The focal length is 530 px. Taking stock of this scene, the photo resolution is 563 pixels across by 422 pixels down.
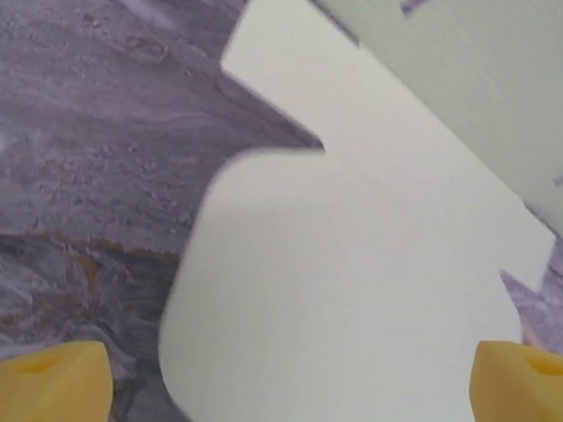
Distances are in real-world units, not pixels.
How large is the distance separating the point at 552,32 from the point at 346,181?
9.4 cm

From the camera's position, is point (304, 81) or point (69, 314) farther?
point (69, 314)

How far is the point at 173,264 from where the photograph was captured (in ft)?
0.738

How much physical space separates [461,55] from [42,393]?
0.178 m

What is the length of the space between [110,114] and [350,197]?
117 mm

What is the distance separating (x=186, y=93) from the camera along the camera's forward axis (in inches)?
10.51

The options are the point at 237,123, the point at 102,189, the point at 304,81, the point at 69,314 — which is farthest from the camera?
the point at 237,123

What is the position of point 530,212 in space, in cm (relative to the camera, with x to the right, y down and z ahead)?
(13.5, 0.1, 28.6)

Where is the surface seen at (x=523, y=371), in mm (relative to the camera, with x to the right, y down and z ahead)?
(35, 23, 77)

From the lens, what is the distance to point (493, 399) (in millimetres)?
86

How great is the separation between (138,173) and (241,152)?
0.193ft

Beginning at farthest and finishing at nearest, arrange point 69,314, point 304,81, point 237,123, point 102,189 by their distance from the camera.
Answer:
1. point 237,123
2. point 102,189
3. point 69,314
4. point 304,81

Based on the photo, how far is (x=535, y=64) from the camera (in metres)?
0.201

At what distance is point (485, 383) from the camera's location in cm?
8.9

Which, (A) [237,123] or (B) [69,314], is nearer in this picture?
(B) [69,314]

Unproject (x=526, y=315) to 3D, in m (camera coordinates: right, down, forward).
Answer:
(0.160, 0.068, 0.347)

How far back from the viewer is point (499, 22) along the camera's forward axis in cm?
18.3

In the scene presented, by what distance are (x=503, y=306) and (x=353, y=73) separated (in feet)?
0.529

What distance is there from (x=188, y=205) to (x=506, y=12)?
152 millimetres

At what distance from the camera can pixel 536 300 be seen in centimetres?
36.0

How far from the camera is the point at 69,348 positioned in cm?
8.7

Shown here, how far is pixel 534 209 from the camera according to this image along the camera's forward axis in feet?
0.937

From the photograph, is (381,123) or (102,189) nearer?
(381,123)
